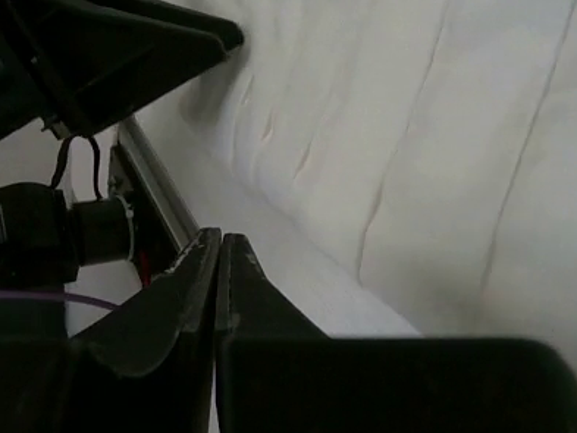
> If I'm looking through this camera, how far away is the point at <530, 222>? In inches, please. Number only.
7.8
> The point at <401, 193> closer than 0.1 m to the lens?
no
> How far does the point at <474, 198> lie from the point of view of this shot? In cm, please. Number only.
21.5
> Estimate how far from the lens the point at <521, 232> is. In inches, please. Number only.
7.9
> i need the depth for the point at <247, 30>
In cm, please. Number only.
34.0
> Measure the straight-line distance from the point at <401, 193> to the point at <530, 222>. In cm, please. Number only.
5.9
